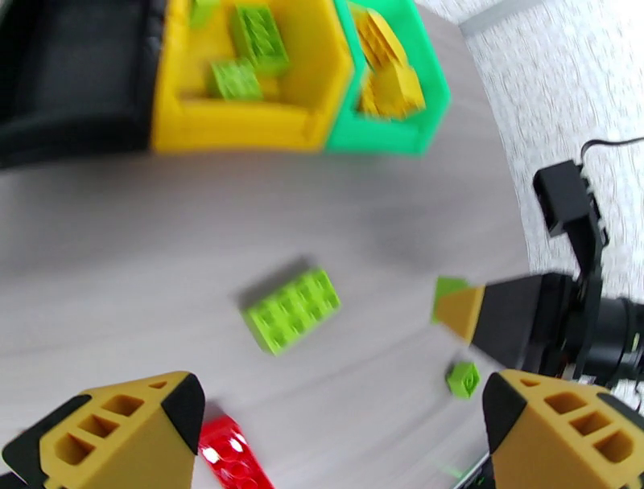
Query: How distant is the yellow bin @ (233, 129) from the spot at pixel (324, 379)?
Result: ~7.5 inches
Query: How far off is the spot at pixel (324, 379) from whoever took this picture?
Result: ~9.7 inches
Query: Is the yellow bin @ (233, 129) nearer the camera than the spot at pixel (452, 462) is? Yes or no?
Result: yes
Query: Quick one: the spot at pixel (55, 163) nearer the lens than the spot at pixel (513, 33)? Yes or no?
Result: yes
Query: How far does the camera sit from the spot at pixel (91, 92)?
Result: ~6.4 inches
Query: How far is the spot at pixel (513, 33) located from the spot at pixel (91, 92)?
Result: ~26.9 inches
